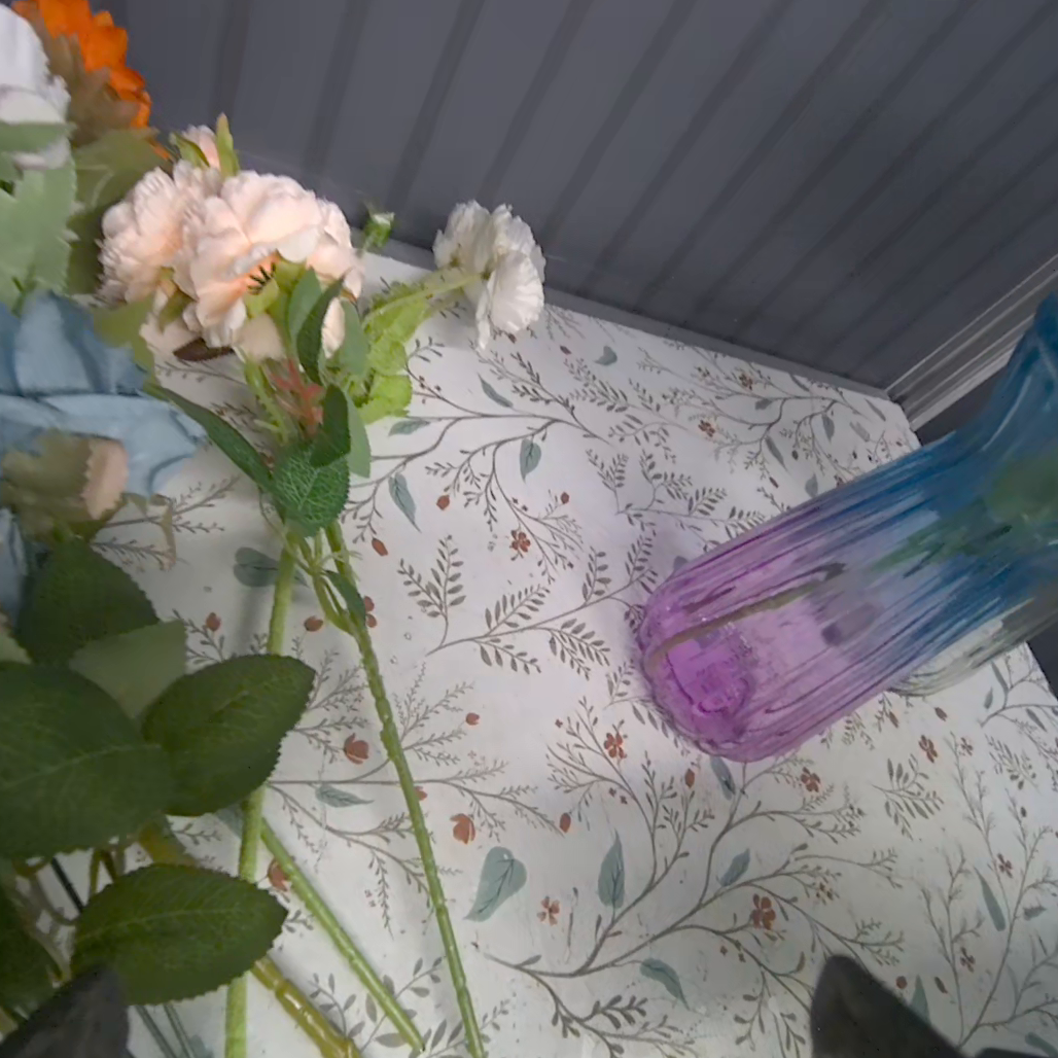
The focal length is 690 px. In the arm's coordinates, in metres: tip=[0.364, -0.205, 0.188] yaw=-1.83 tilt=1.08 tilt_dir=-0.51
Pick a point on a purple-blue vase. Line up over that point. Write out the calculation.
Purple-blue vase: pixel (817, 608)
Spot straight below the gripper: (247, 1041)
Error right in the image ≈ 0.201 m
Error up in the image ≈ 0.147 m
Image right, in the arm's axes = (cos(yaw), sin(yaw)) = (cos(-1.83), sin(-1.83)) = (-0.256, -0.967)
Image up, in the arm's axes = (-sin(yaw), cos(yaw)) = (0.967, -0.256)
Move = error right × image right + error up × image up = 0.201 × (-0.256, -0.967) + 0.147 × (0.967, -0.256) = (0.091, -0.232) m
New position = tip + move = (0.364, -0.205) + (0.091, -0.232) = (0.455, -0.437) m
Length of the move = √(0.091² + (-0.232)²) = 0.249 m
Lined up before moving (within 0.02 m)? 0.249 ≥ 0.02, so no
